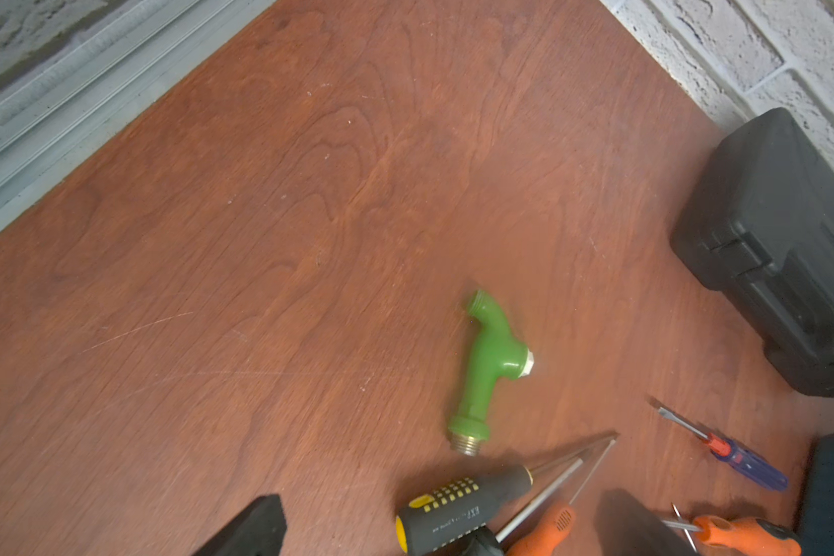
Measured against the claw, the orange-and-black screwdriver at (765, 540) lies right.
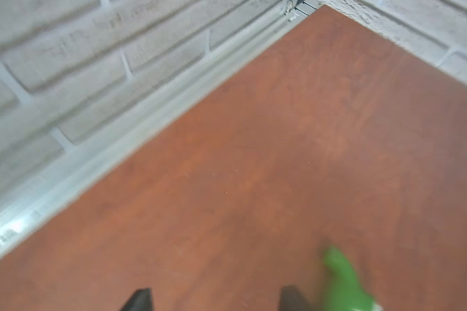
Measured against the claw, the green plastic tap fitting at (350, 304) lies right.
